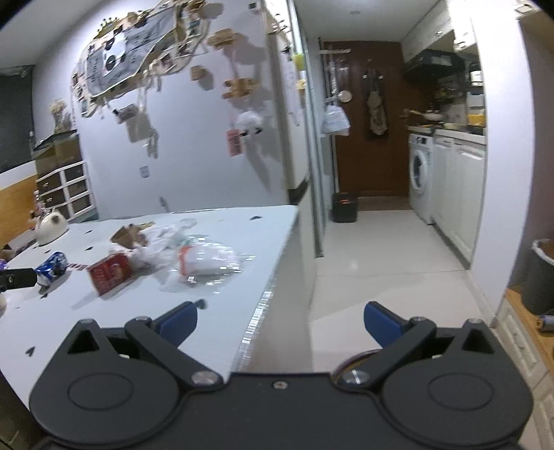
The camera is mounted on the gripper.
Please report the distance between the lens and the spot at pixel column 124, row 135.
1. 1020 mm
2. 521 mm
1.
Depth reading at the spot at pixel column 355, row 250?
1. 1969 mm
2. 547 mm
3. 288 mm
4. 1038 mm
1.
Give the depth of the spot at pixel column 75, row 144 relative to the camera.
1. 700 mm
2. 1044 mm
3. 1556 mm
2.
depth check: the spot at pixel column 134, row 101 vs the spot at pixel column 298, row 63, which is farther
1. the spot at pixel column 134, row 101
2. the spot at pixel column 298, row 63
2.
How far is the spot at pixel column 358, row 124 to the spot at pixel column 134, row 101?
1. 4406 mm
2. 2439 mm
2.
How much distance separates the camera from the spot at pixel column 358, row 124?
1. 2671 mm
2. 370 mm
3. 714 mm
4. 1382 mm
1.
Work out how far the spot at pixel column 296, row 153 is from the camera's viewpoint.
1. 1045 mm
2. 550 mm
1.
